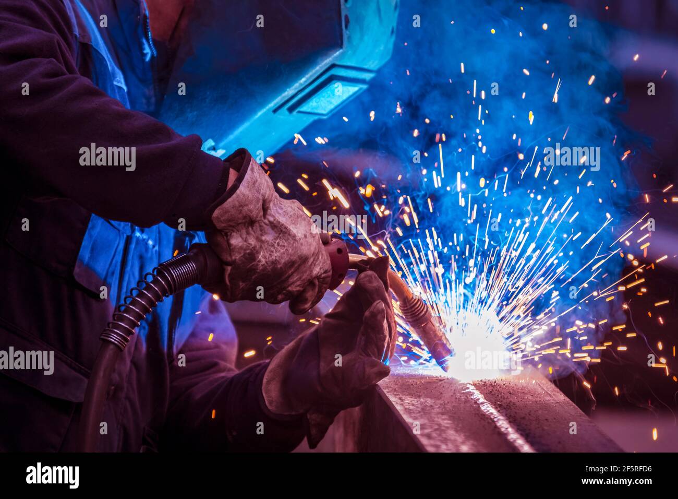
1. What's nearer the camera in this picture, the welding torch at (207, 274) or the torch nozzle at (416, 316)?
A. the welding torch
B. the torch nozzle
A
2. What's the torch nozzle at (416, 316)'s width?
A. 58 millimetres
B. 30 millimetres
B
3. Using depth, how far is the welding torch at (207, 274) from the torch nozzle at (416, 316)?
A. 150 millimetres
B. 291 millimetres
B
